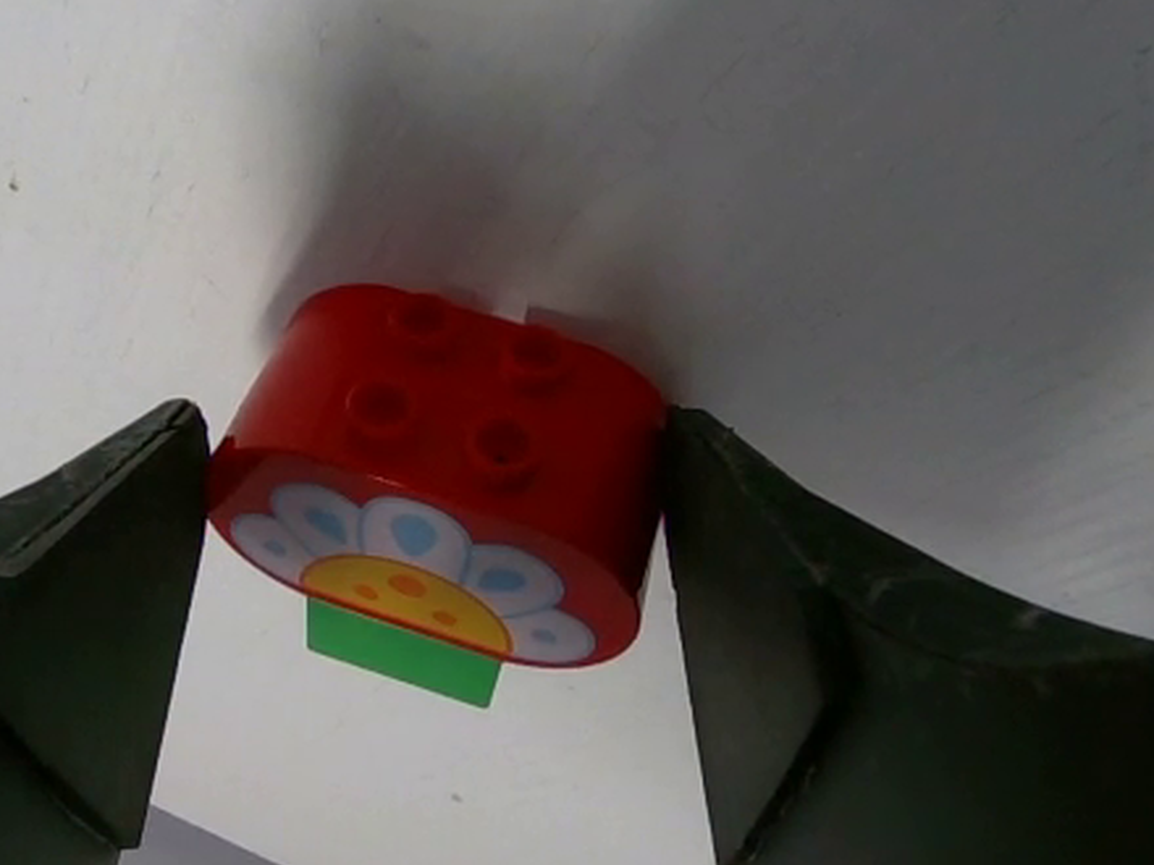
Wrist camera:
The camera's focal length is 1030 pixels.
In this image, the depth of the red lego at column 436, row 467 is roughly 128 mm.
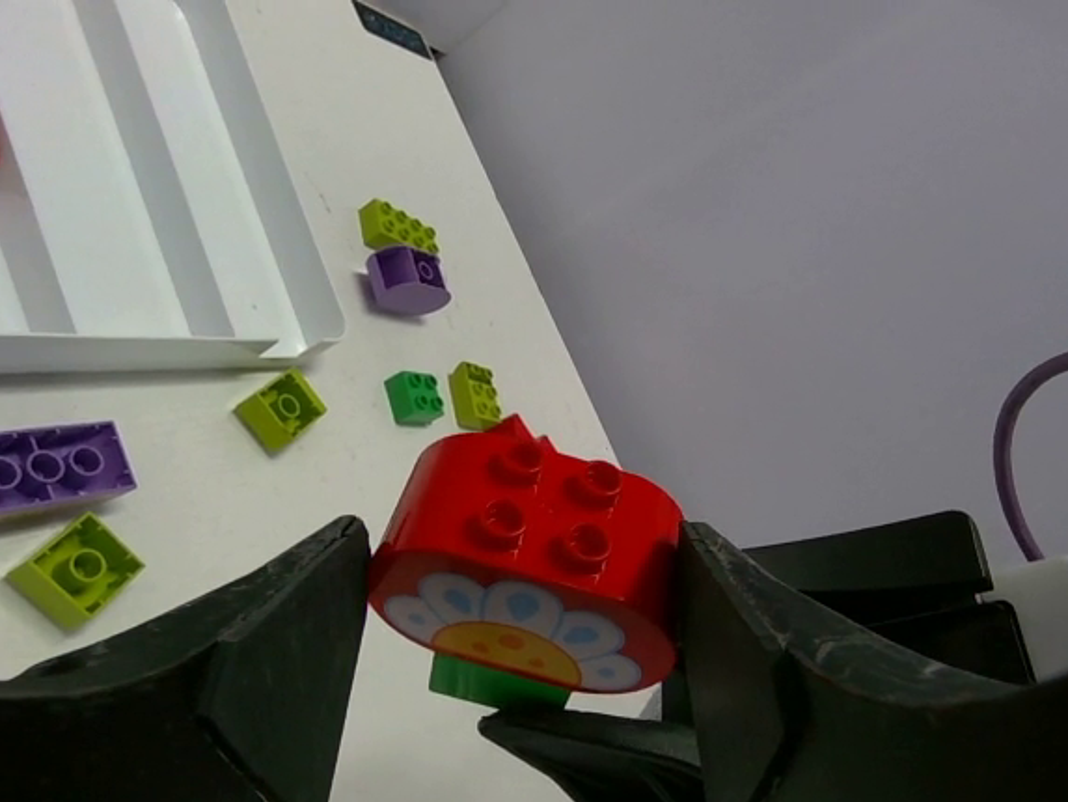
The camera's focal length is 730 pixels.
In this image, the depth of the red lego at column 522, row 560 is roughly 130 mm.
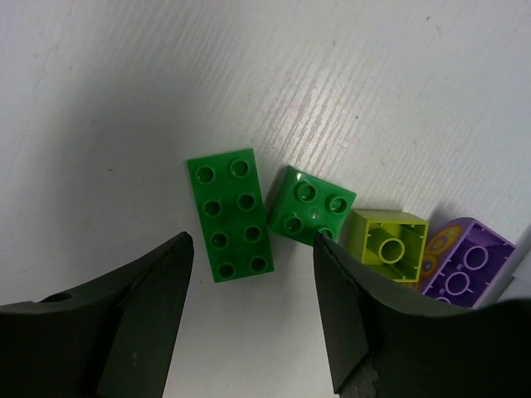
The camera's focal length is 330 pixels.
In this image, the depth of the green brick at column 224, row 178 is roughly 153 mm.
